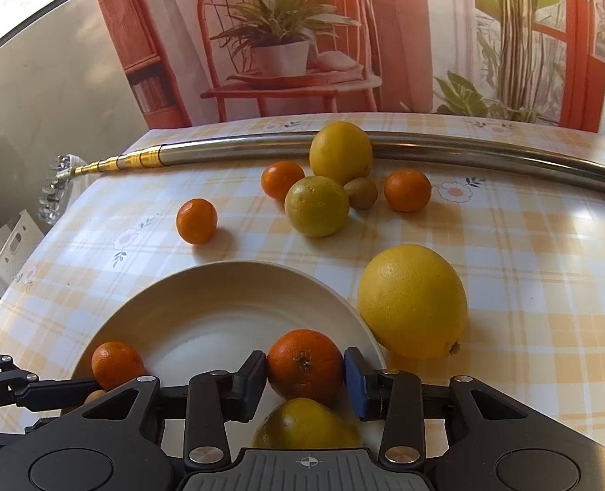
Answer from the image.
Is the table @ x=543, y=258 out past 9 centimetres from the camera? yep
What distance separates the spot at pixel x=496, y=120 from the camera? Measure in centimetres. about 37.4 centimetres
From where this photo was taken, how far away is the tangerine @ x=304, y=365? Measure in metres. about 0.124 metres
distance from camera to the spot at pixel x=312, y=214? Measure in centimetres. about 23.5 centimetres
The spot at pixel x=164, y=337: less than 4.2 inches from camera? nope
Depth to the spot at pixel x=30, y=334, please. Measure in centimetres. about 24.4 centimetres
